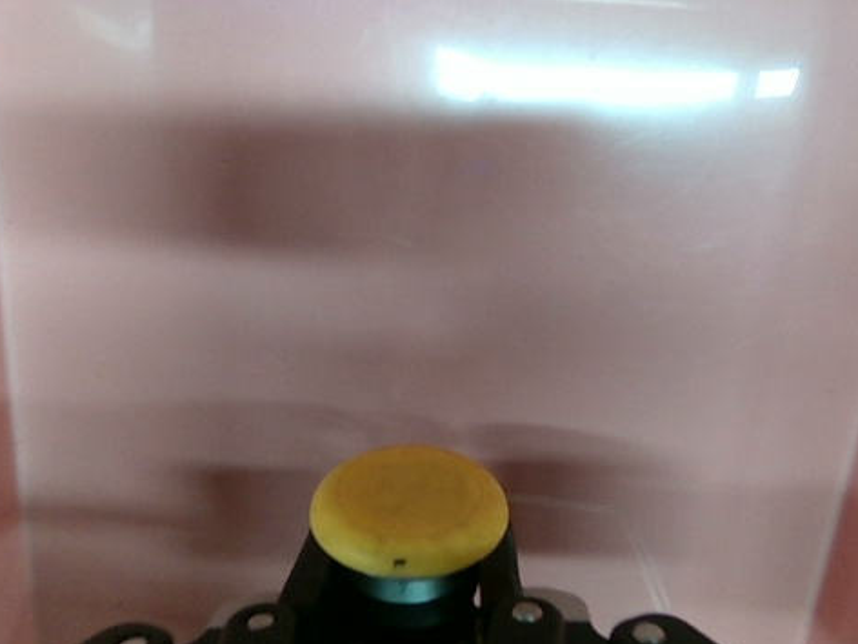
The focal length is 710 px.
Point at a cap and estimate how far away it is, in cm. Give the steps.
Position in the image: (411, 508)
Endpoints: (309, 513), (508, 513)
Size in pixels = 508 - 309 = 199 px
Actual size ≈ 4.0 cm
Distance = focal length · actual size / size in pixels = 710 · 4.0 / 199 = 14.3 cm
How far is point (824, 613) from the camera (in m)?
0.182
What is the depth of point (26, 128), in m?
0.166
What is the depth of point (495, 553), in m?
0.145
